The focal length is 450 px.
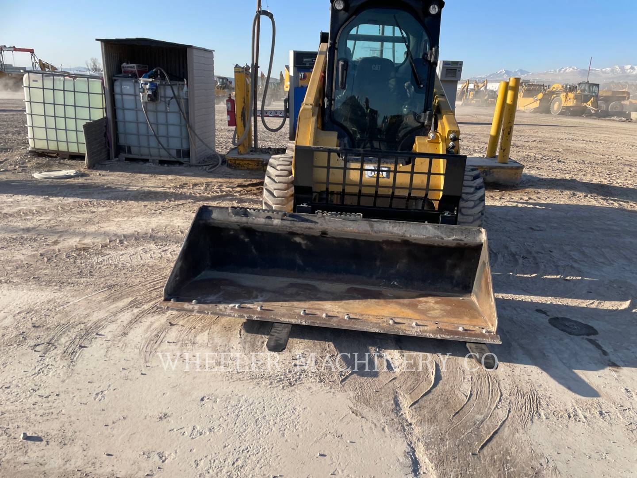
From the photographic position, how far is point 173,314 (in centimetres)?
381

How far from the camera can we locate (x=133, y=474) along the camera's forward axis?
90.8 inches

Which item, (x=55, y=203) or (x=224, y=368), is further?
(x=55, y=203)

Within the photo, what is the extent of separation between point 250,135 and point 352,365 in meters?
7.17

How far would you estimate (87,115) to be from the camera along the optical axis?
9445 millimetres

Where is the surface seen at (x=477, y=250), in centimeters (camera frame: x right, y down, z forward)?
(132, 9, 377)

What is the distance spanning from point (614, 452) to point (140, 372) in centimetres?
293

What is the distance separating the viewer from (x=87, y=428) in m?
2.57

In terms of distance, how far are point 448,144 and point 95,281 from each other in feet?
12.0

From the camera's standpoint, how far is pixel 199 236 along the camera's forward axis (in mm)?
3936

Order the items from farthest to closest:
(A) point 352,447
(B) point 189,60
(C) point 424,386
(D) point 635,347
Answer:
(B) point 189,60 → (D) point 635,347 → (C) point 424,386 → (A) point 352,447

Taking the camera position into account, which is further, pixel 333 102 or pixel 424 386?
pixel 333 102

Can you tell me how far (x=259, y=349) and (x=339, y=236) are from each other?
1.18 meters

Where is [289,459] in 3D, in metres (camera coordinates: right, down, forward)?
(-0.15, 1.19, 2.44)

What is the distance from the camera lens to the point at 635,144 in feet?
53.9

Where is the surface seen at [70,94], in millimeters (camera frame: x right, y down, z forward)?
(-5144, -2997, 9398)

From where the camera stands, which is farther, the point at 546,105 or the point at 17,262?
the point at 546,105

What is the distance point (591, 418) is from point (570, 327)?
3.87ft

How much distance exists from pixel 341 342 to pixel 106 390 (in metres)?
1.66

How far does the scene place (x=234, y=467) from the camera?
2.37 metres

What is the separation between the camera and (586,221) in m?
6.92

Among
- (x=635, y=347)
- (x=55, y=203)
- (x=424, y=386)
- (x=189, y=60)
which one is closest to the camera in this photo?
(x=424, y=386)

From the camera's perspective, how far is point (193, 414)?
271 cm
